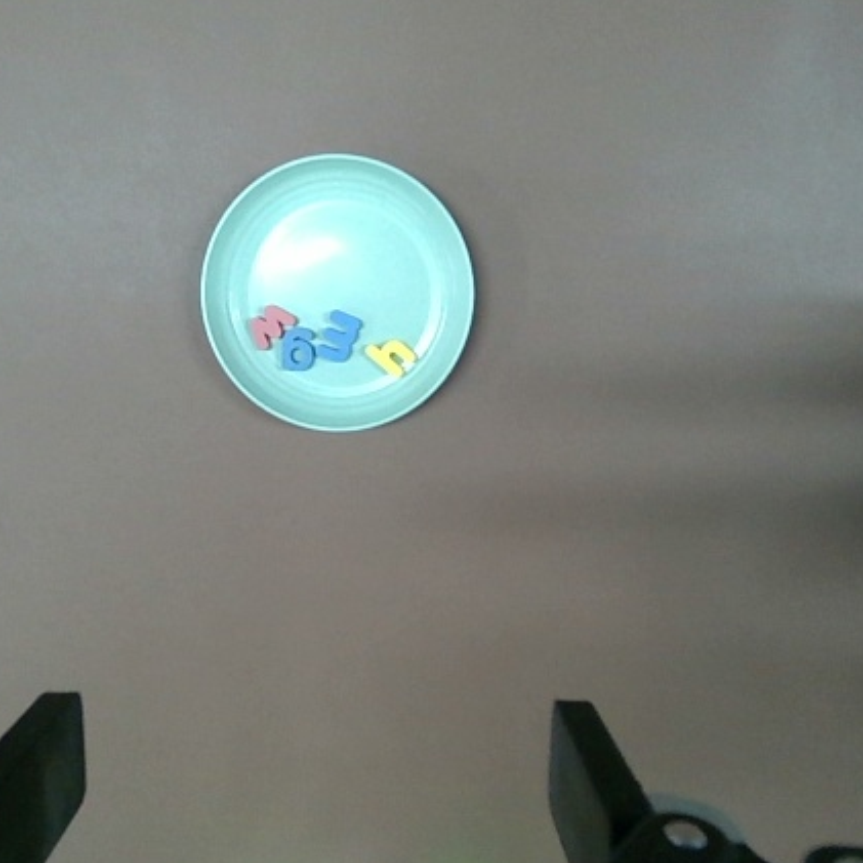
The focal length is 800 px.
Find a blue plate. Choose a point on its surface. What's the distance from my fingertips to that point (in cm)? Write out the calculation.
Where the fingertips would meet: pixel (319, 739), depth ≈ 16.4 cm
Blue plate: pixel (337, 292), depth ≈ 59.8 cm
Ahead = object depth − fingertip depth = 59.8 − 16.4 = 43.4 cm
Right of the fingertips ≈ -1.4 cm
Down from the fingertips ≈ -17.3 cm
Total distance = √(ahead² + right² + down²) = √(43.4² + (-1.4)² + (-17.3)²) = 46.7 cm
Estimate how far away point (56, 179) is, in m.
0.593
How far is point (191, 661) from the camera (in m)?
0.668
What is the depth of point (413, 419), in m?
0.621
